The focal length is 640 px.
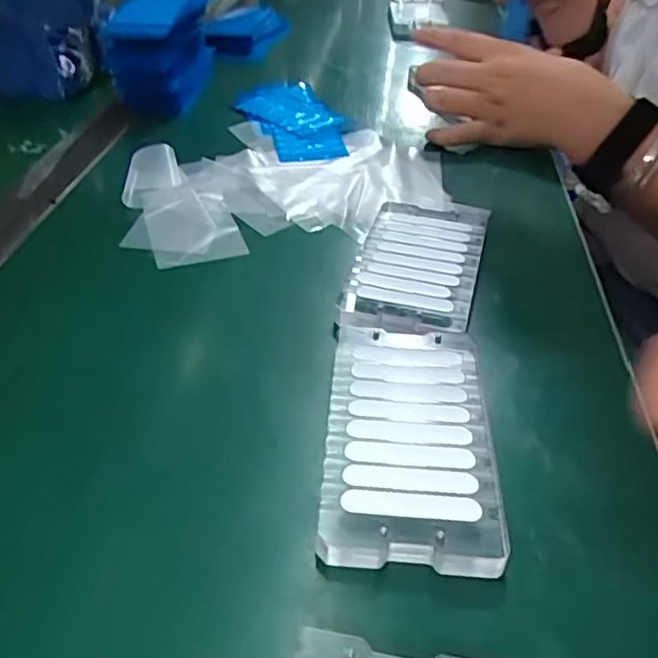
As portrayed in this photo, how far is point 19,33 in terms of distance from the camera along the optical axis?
0.569 m

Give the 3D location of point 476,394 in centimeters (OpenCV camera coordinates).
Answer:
(6.5, 2.9, 28.4)

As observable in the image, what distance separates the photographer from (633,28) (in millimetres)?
596

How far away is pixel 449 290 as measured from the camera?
0.345m

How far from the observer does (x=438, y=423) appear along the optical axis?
271 mm

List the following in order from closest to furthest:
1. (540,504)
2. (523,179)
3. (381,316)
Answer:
(540,504) < (381,316) < (523,179)

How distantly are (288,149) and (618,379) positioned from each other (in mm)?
307

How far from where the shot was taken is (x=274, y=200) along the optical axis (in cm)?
43.3

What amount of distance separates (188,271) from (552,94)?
0.301 metres

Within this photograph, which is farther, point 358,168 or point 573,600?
point 358,168

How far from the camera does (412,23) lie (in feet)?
2.486

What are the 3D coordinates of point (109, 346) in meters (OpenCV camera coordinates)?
(-0.112, 0.009, 0.327)

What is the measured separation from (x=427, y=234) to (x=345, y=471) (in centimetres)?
18.3

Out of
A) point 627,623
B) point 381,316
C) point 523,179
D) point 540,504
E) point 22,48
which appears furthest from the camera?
point 22,48

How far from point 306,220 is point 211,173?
0.095 m

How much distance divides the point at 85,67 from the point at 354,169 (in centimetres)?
29.9

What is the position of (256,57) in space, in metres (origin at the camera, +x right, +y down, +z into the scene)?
(-0.077, -0.288, 0.678)

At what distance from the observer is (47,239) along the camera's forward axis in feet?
1.300

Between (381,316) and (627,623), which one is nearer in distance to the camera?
(627,623)

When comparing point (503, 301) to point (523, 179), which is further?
point (523, 179)

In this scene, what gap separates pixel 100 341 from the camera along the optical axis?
33.0 centimetres

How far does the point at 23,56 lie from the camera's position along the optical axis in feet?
1.907

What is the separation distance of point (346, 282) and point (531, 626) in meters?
0.193
